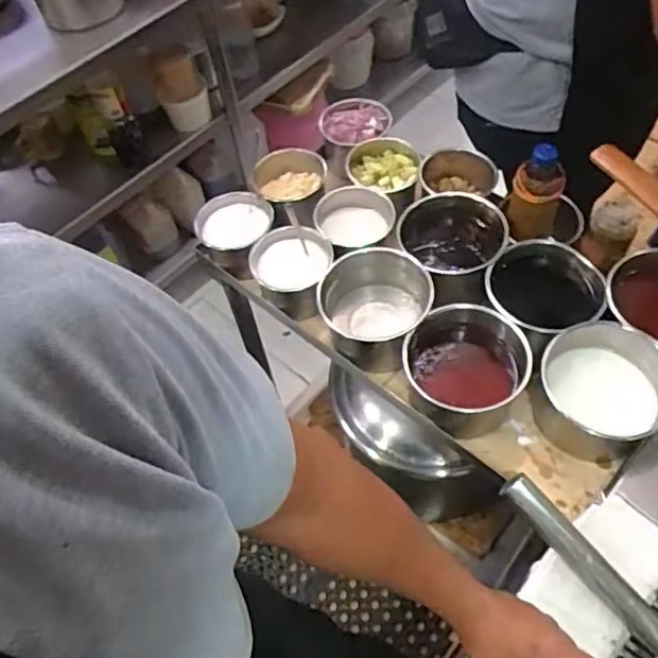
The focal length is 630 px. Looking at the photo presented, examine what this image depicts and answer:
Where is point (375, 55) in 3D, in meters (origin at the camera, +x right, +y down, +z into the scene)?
(0.162, -0.961, 2.228)

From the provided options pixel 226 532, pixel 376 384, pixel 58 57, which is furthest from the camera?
pixel 58 57

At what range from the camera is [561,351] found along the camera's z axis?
0.825 meters

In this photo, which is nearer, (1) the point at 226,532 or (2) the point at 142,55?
(1) the point at 226,532

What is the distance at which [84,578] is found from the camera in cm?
21.3

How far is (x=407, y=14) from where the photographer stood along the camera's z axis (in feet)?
6.830

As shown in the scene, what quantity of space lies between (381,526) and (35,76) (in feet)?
4.331

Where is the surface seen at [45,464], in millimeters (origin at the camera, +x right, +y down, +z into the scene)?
(-93, 44, 206)

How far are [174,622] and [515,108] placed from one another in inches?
39.47

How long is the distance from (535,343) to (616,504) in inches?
8.43

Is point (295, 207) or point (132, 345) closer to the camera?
point (132, 345)

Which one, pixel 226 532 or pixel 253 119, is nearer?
pixel 226 532

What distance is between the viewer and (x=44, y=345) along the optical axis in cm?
21.1

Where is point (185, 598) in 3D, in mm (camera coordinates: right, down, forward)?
(-59, 109, 258)

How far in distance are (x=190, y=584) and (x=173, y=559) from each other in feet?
0.071

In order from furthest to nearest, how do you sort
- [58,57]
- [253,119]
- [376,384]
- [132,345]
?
[253,119], [58,57], [376,384], [132,345]

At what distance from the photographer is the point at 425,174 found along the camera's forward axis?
3.366ft

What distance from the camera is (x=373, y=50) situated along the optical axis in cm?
220.8

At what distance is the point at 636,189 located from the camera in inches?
28.71

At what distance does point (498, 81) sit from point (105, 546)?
1.003 m

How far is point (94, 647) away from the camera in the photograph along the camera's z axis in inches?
8.65

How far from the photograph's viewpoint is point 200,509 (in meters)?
0.259

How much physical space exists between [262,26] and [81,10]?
2.129 ft
